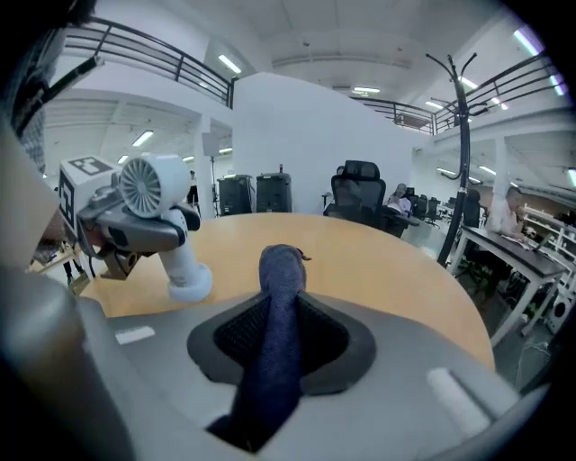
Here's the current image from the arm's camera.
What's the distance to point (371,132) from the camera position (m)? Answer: 1.89 meters
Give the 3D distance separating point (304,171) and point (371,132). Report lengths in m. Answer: 1.42 meters
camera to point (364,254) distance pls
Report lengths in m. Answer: 0.34 meters
